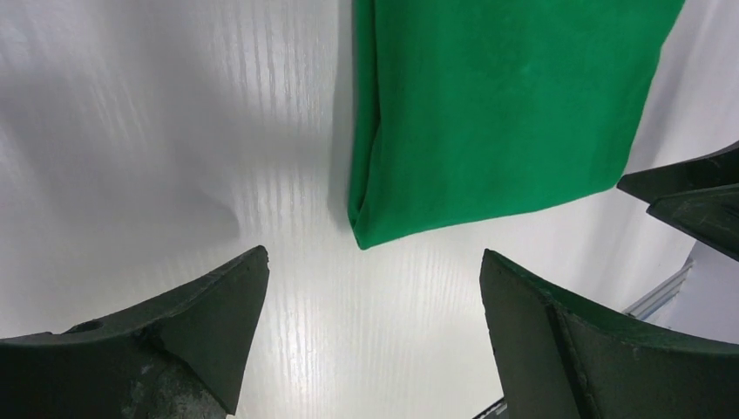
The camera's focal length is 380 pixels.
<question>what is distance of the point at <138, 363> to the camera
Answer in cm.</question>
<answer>7 cm.</answer>
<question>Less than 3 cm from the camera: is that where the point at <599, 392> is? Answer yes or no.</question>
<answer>No.</answer>
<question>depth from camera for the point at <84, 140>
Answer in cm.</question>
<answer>12 cm.</answer>
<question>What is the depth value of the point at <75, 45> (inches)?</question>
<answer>4 in.</answer>
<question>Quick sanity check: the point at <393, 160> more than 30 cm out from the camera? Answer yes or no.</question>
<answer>No.</answer>
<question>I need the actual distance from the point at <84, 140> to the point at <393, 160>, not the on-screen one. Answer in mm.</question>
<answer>111 mm.</answer>
